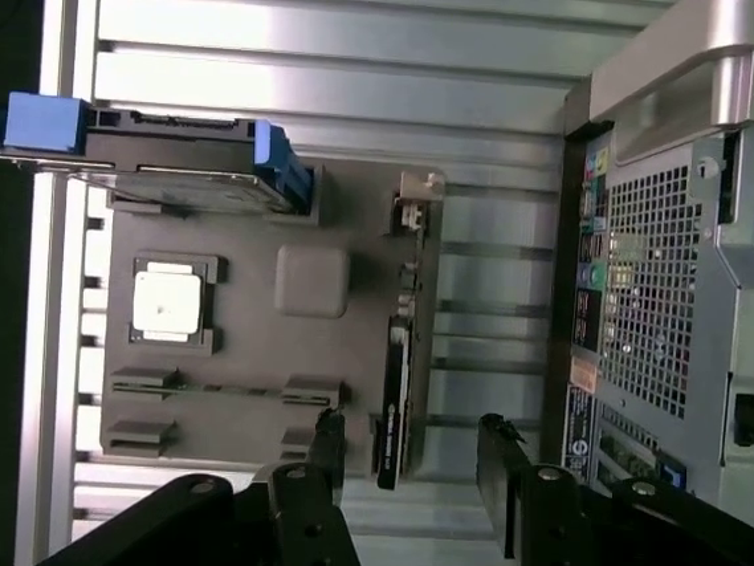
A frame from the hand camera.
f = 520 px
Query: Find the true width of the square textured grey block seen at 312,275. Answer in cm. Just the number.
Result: 3.0
